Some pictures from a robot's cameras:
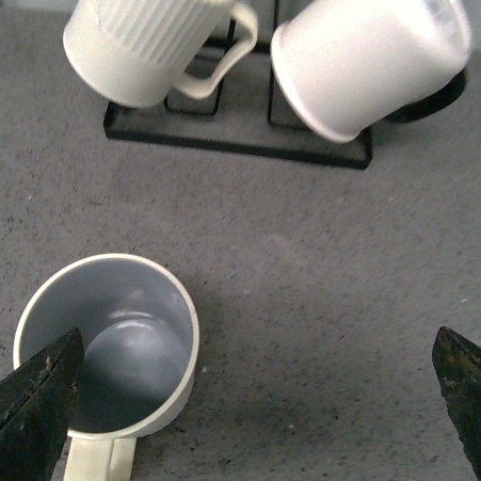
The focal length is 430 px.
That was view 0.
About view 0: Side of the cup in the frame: left.
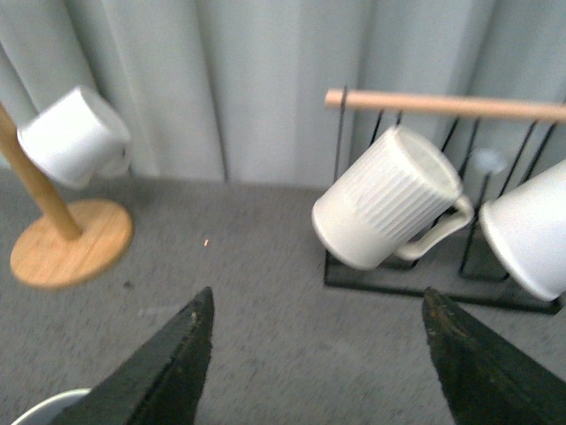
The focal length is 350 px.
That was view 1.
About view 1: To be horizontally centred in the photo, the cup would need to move left.
